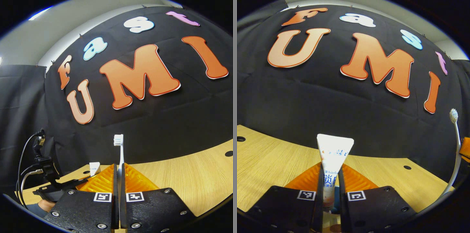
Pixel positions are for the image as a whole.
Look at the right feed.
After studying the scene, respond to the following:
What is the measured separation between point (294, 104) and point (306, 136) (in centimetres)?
18.3

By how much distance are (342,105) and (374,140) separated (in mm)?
270

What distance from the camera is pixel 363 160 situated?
0.495 meters

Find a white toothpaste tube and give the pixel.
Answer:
(334, 152)

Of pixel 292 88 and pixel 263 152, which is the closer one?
pixel 263 152

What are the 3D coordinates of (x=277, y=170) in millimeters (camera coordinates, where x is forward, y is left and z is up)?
(206, 214, -191)

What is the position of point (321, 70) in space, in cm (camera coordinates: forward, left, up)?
(37.7, 12.2, 22.0)

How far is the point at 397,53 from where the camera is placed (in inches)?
16.99

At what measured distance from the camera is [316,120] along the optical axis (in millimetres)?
429

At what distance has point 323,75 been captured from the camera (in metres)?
0.384

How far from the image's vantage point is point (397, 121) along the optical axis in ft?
1.755

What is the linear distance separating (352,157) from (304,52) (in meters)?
0.622

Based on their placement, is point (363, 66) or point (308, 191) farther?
point (363, 66)

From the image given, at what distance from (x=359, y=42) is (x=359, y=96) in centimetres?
30.9

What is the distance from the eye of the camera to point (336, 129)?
463mm

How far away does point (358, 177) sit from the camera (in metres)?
0.099

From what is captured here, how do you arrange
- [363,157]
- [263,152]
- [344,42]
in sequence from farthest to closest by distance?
[363,157] → [344,42] → [263,152]

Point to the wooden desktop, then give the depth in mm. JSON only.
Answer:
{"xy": [251, 161], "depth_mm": 170}

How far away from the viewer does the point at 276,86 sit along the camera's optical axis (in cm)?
34.2
